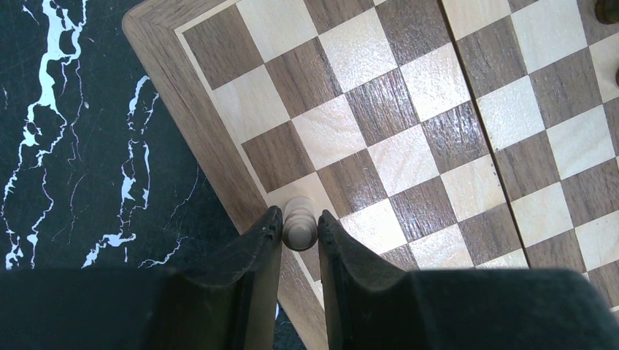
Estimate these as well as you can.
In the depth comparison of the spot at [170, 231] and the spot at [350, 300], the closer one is the spot at [350, 300].
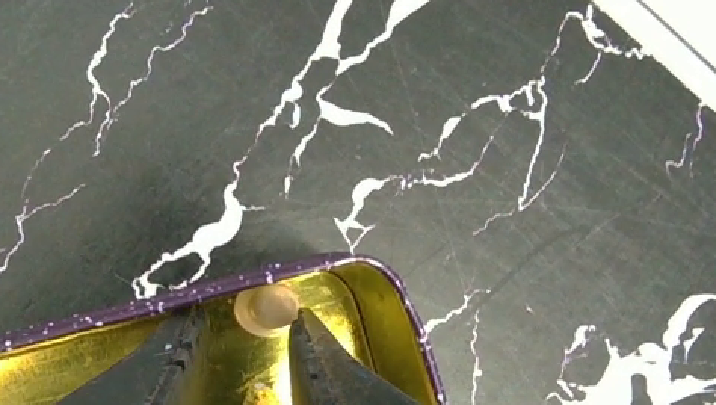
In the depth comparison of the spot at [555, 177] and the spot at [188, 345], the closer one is the spot at [188, 345].
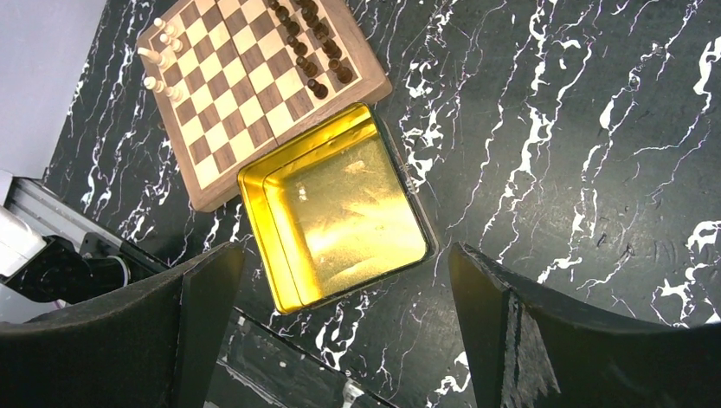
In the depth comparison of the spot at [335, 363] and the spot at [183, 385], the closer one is the spot at [183, 385].
